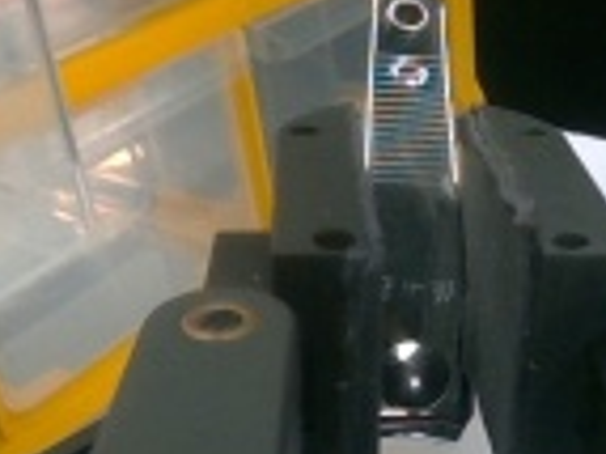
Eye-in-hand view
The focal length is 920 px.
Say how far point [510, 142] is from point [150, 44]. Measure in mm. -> 194mm.
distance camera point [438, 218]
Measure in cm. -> 10.4cm.
